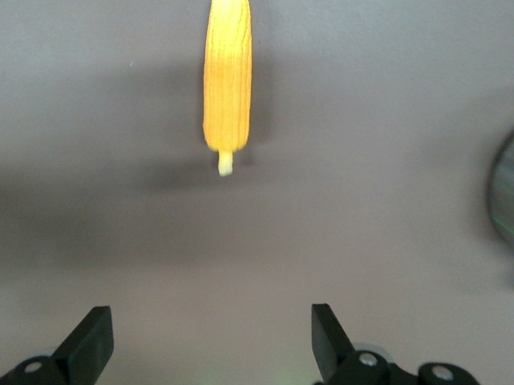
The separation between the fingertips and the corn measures 23.9 centimeters.
